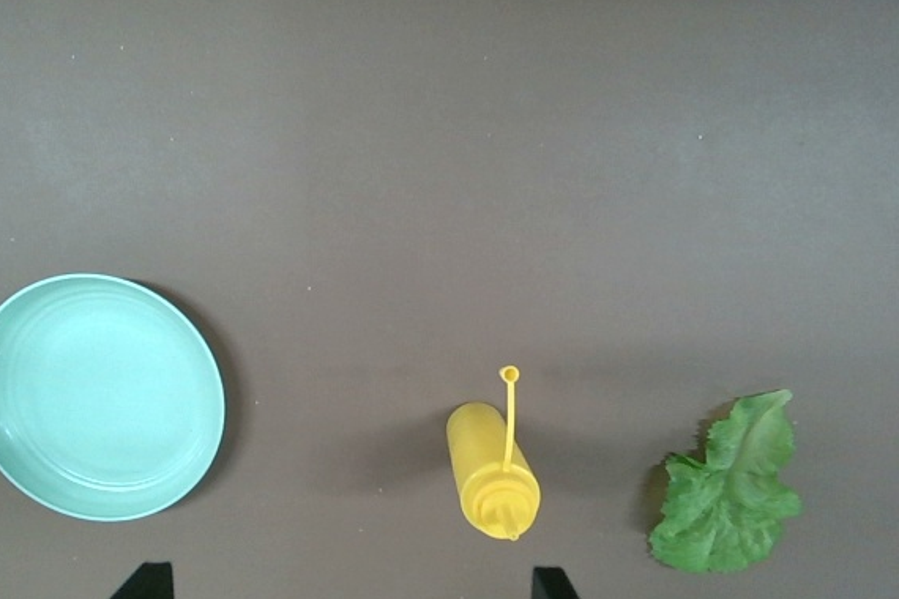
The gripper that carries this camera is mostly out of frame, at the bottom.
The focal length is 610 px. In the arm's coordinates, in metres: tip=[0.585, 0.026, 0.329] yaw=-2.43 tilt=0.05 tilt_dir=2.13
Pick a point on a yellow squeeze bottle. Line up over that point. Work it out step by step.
Yellow squeeze bottle: pixel (489, 478)
Where the gripper would land: (384, 366)
Gap right in the image: about 0.064 m
Gap up in the image: about -0.042 m
Image right, in the arm's axes = (cos(yaw), sin(yaw)) = (cos(-2.43), sin(-2.43)) = (-0.757, -0.653)
Image up, in the arm's axes = (-sin(yaw), cos(yaw)) = (0.653, -0.757)
Move = gap right * image right + gap up * image up = 0.064 * (-0.757, -0.653) + (-0.042) * (0.653, -0.757) = (-0.076, -0.010) m
Target = tip + move = (0.585, 0.026) + (-0.076, -0.010) = (0.509, 0.016) m
Distance to move = sqrt((-0.076)^2 + (-0.010)^2) = 0.077 m
Lined up to begin with (within 0.02 m)? 0.077 >= 0.02, so no
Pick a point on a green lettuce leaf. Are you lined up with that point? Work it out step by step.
Green lettuce leaf: pixel (724, 491)
Where the gripper would land: (384, 366)
Gap right in the image: about 0.280 m
Gap up in the image: about -0.107 m
Image right, in the arm's axes = (cos(yaw), sin(yaw)) = (cos(-2.43), sin(-2.43)) = (-0.757, -0.653)
Image up, in the arm's axes = (-sin(yaw), cos(yaw)) = (0.653, -0.757)
Move = gap right * image right + gap up * image up = 0.280 * (-0.757, -0.653) + (-0.107) * (0.653, -0.757) = (-0.282, -0.102) m
Target = tip + move = (0.585, 0.026) + (-0.282, -0.102) = (0.303, -0.076) m
Distance to move = sqrt((-0.282)^2 + (-0.102)^2) = 0.300 m
Lined up (within 0.02 m)? 0.300 >= 0.02, so no
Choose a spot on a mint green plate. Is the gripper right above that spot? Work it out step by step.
Mint green plate: pixel (98, 396)
Where the gripper would land: (384, 366)
Gap right in the image: about -0.231 m
Gap up in the image: about -0.023 m
Image right, in the arm's axes = (cos(yaw), sin(yaw)) = (cos(-2.43), sin(-2.43)) = (-0.757, -0.653)
Image up, in the arm's axes = (-sin(yaw), cos(yaw)) = (0.653, -0.757)
Move = gap right * image right + gap up * image up = -0.231 * (-0.757, -0.653) + (-0.023) * (0.653, -0.757) = (0.160, 0.168) m
Target = tip + move = (0.585, 0.026) + (0.160, 0.168) = (0.745, 0.194) m
Distance to move = sqrt(0.160^2 + 0.168^2) = 0.232 m
Lined up (within 0.02 m)? 0.232 >= 0.02, so no
